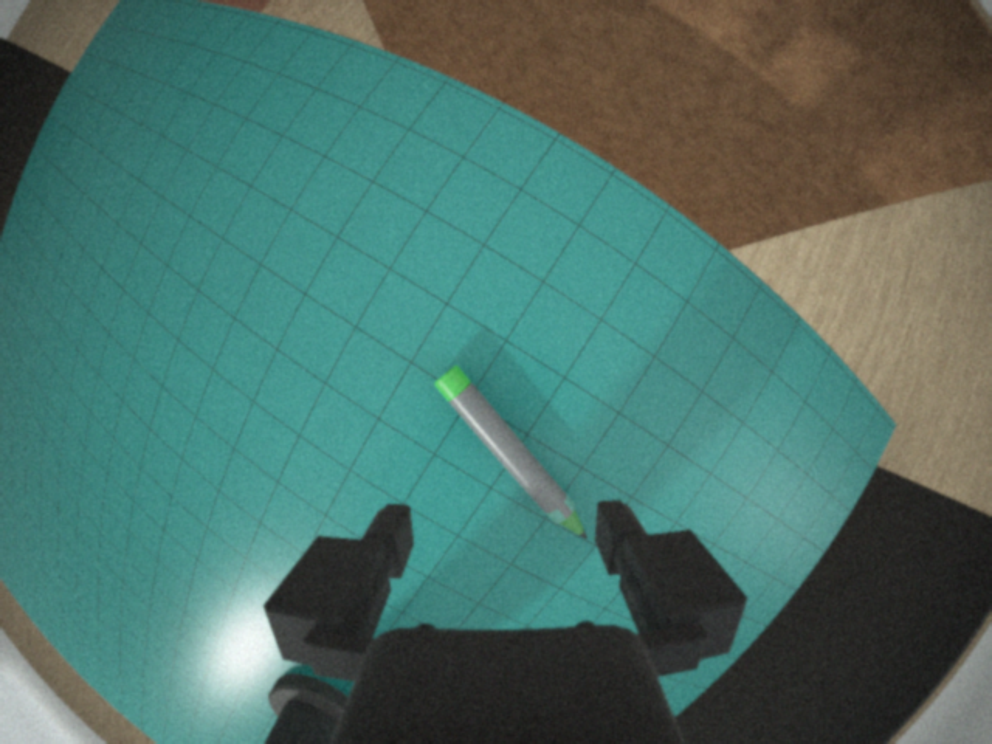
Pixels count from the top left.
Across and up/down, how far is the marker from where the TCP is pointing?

right: 0.004 m, up: 0.003 m

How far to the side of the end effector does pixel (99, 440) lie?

left: 0.375 m

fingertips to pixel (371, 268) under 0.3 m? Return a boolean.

true

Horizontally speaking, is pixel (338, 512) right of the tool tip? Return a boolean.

false

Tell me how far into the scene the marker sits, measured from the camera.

0.246 m

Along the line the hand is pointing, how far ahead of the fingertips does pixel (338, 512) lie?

0.108 m

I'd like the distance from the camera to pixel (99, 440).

0.271 m

